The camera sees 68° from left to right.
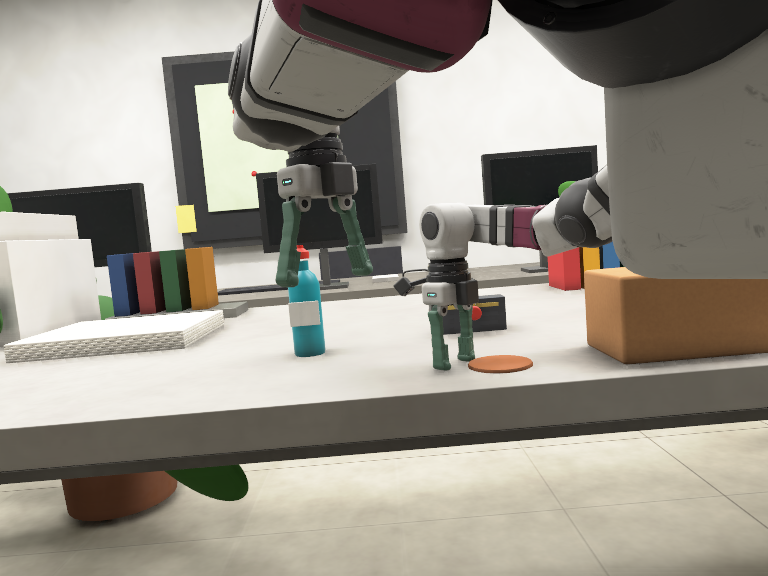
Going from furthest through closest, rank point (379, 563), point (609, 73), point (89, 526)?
1. point (89, 526)
2. point (379, 563)
3. point (609, 73)

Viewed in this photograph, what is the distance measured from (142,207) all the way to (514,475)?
230.2 cm

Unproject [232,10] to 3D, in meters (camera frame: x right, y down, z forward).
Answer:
(-1.226, -2.245, 4.590)

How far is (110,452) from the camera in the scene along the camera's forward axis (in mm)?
772

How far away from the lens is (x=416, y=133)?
185.15 inches

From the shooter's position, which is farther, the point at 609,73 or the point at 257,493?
the point at 257,493

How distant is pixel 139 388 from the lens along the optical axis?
93.0cm

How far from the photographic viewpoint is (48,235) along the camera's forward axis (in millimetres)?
1728

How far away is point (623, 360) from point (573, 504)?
152.4 cm

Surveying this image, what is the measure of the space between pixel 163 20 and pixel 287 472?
151.12 inches

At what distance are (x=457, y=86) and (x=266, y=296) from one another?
106.72 inches

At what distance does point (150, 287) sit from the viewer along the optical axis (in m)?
1.741

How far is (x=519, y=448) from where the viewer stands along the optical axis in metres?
2.694

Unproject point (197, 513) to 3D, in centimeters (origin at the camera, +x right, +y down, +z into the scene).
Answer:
(-75.7, 91.6, 230.5)

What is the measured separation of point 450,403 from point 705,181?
60.5 cm

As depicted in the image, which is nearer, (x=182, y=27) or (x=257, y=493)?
(x=257, y=493)

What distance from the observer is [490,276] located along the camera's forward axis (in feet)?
9.947

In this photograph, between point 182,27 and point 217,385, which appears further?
point 182,27

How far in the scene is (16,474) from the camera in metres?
0.773

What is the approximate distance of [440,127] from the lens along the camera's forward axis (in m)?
4.701

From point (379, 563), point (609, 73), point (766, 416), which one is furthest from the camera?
point (379, 563)

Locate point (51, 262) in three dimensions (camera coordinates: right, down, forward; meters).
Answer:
(-0.985, -0.076, 1.680)

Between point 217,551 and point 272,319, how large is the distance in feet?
3.161
